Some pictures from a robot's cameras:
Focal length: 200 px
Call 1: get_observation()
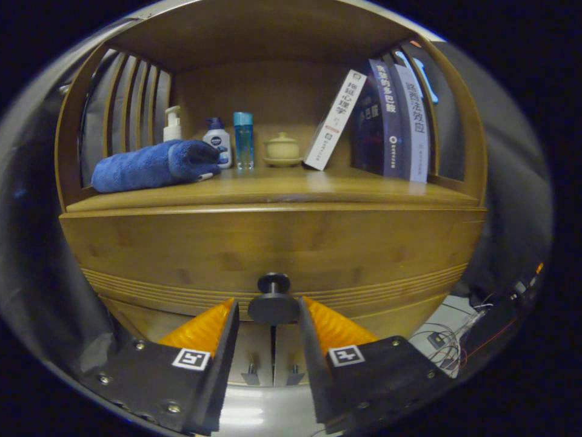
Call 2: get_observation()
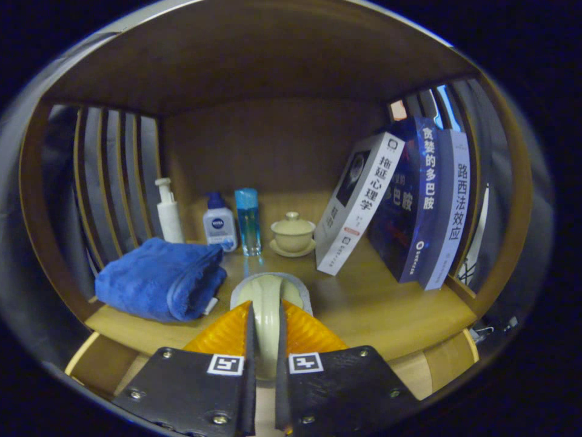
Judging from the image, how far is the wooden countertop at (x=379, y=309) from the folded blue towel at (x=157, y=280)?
Roughly 26.9 cm.

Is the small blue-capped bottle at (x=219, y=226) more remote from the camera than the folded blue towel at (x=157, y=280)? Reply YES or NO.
YES.

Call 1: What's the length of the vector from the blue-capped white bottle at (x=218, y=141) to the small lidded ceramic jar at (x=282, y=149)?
Roughly 14.2 cm.

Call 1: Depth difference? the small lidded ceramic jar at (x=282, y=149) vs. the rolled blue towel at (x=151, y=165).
Roughly 18.2 cm.

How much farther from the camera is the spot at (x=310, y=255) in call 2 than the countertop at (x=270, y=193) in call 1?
21.0 cm.

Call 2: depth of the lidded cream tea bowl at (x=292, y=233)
Roughly 32.5 cm.

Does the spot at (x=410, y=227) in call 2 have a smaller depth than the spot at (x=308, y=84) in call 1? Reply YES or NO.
YES.

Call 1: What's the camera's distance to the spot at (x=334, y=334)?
Roughly 8.5 cm.

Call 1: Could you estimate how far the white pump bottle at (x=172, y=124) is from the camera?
Roughly 32.8 cm.

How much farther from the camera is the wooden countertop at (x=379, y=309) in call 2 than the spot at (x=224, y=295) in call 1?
5.6 cm.

